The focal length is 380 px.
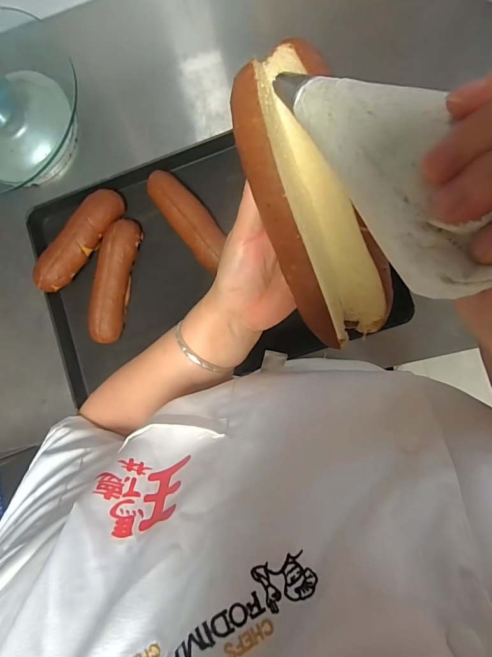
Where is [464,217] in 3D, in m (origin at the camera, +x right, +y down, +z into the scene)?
(0.070, -0.036, 0.122)

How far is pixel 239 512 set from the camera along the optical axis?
0.694ft

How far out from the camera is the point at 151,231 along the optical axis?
0.70 m

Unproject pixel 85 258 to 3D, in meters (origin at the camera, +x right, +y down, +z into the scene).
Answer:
(-0.283, -0.123, 0.670)

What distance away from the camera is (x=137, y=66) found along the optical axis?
0.84m

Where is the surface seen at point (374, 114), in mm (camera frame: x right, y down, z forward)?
(53, -88, 156)

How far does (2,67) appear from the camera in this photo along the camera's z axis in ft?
2.61

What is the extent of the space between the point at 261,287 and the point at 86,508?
0.624ft

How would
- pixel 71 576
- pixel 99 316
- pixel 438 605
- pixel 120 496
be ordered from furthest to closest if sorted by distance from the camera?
pixel 99 316 → pixel 120 496 → pixel 71 576 → pixel 438 605

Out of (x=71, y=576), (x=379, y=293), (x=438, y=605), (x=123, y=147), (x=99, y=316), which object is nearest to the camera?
(x=438, y=605)

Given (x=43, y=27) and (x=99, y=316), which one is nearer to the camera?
(x=99, y=316)

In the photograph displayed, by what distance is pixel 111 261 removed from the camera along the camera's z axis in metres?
0.66

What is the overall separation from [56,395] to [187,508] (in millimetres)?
588

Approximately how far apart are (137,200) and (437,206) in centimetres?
66.0

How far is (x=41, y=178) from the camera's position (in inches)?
27.93

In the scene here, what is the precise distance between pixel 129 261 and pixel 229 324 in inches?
16.26

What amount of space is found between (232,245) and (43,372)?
584mm

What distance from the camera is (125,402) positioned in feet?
1.16

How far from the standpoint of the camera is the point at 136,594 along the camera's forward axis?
180 millimetres

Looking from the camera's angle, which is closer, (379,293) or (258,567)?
(258,567)

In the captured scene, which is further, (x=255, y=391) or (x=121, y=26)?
(x=121, y=26)

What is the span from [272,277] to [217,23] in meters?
0.75

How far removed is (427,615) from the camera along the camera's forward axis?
0.16 metres
